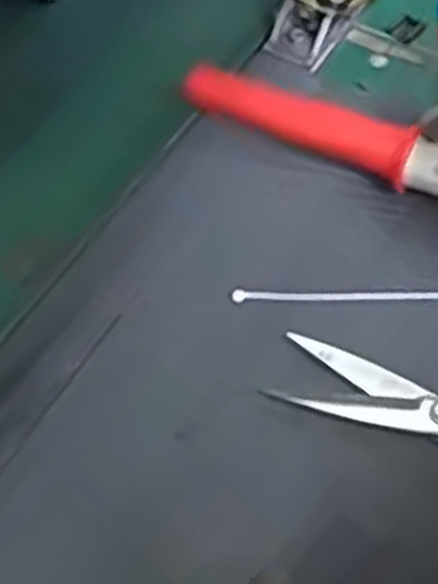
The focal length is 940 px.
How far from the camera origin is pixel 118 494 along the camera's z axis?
17.23 inches

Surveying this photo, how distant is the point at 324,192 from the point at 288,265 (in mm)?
59

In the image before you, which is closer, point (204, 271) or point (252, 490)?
point (252, 490)

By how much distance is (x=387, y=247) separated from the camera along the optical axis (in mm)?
526

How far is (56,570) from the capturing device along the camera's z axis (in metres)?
0.417

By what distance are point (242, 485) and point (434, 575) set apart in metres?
0.091

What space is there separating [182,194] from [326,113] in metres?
0.097

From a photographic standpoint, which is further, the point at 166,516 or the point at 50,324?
the point at 50,324

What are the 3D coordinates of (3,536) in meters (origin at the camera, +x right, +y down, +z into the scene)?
(-0.093, 0.105, 0.428)

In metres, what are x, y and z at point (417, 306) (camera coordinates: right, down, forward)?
(0.106, 0.007, 0.499)

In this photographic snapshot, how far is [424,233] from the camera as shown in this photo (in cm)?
52.8

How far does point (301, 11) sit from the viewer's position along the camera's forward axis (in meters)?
0.619

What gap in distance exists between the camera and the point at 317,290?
508 millimetres

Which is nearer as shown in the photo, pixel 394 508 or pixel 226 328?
pixel 394 508

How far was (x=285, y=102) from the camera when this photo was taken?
0.548 metres

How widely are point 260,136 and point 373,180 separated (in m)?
0.075

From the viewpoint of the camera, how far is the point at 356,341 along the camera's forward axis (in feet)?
1.581

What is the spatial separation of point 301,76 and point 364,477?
0.919 feet

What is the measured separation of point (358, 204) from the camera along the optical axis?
1.791ft

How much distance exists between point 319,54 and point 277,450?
290 millimetres

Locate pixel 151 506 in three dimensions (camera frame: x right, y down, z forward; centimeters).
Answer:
(-3.0, 9.5, 43.3)
